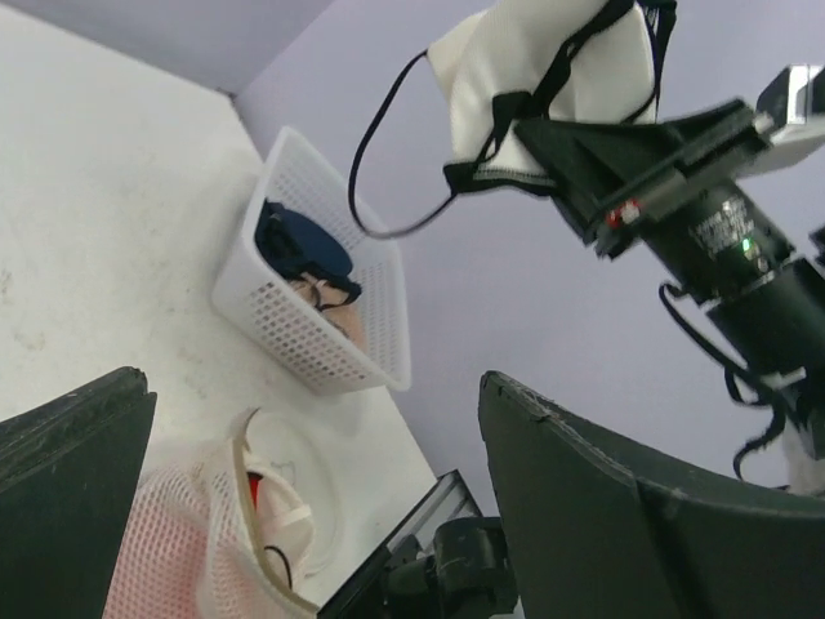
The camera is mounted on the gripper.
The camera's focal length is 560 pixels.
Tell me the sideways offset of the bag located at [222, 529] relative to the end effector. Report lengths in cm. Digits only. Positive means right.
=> -5.4
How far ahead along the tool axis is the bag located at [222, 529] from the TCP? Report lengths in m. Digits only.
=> 0.019
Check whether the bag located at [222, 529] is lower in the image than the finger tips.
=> yes
